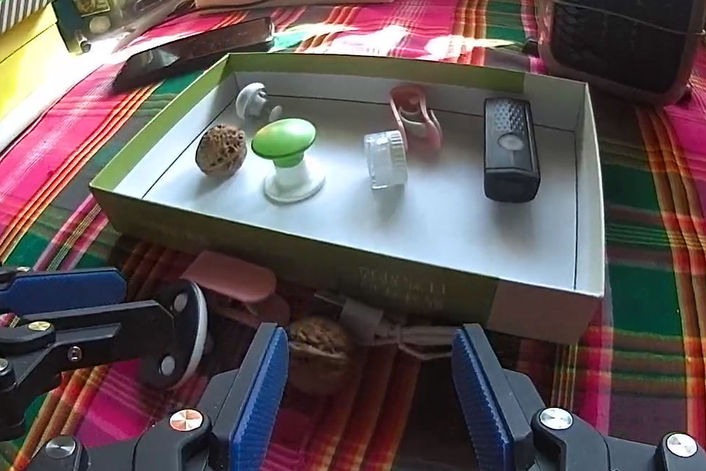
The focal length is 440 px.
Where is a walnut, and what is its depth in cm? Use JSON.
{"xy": [219, 155], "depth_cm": 22.8}
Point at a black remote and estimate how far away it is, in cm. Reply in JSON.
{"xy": [510, 139], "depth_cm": 20.8}
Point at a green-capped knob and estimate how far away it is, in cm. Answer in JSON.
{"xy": [283, 142], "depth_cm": 20.8}
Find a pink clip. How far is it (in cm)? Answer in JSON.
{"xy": [418, 126], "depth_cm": 23.8}
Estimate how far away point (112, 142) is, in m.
0.30
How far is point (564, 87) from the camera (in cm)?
22.4
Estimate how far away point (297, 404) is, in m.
0.15
